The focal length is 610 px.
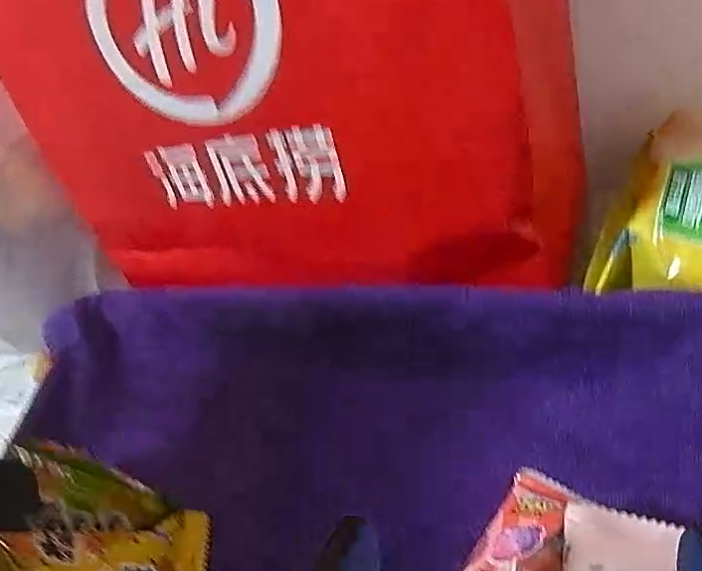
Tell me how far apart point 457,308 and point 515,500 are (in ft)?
0.235

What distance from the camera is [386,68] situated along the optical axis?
0.578 ft

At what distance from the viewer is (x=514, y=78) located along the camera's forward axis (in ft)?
0.529

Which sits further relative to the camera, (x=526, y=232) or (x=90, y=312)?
(x=90, y=312)

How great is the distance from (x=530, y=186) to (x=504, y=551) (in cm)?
11.2

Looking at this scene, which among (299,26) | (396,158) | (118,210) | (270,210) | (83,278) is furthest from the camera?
(83,278)

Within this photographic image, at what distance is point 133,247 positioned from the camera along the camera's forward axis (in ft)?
0.975

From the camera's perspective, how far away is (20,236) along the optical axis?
0.303 m

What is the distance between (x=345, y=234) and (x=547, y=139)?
0.080 metres

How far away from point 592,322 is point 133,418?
20.7cm

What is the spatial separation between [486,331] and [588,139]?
0.132m

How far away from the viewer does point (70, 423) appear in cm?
27.1

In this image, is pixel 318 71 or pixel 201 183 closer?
pixel 318 71

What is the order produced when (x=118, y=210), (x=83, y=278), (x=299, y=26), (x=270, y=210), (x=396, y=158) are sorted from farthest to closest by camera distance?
(x=83, y=278) → (x=118, y=210) → (x=270, y=210) → (x=396, y=158) → (x=299, y=26)

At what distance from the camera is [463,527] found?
0.185 m

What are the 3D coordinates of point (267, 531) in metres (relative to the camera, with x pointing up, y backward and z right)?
(-0.087, -0.211, -0.034)

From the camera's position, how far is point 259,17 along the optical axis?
0.181 meters

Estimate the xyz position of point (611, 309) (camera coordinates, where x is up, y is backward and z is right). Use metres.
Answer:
(-0.007, -0.196, 0.088)

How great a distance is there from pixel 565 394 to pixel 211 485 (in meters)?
0.143

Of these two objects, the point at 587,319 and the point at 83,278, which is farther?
the point at 83,278

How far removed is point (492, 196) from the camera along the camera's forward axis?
0.192 meters

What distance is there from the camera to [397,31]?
166 mm

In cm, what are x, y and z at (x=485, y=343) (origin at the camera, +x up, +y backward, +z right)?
(-2.1, -21.6, 4.8)
